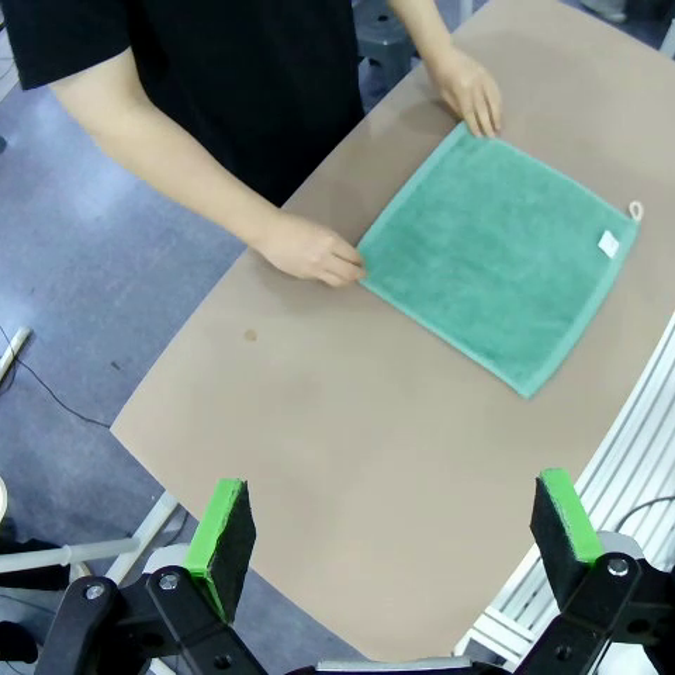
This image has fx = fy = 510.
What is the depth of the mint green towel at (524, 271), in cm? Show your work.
True size: about 34.5 cm
Edge pixels: (403, 187), (591, 317)
Size in pixels = sqrt((591 - 403)^2 + (317 - 187)^2) = 229 px
Distance from the camera = focal length * true size / size in pixels = 510 * 34.5 / 229 = 76.8 cm
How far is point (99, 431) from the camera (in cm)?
164.5
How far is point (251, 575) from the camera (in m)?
1.48
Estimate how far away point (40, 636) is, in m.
1.47
